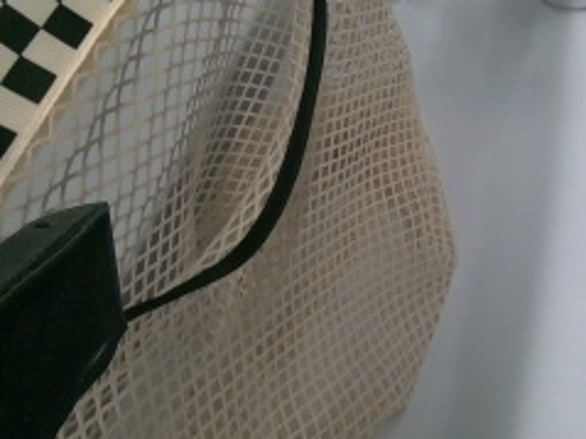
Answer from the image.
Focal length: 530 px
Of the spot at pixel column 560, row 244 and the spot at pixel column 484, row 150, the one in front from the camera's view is the spot at pixel column 560, row 244.
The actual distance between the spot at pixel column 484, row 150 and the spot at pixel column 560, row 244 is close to sixty-eight millimetres.
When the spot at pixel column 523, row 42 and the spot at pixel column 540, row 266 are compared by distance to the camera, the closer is the spot at pixel column 540, row 266.
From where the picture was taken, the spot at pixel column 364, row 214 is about two hundred eighty-three millimetres away.
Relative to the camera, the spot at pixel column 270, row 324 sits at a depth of two hundred sixty-five millimetres.
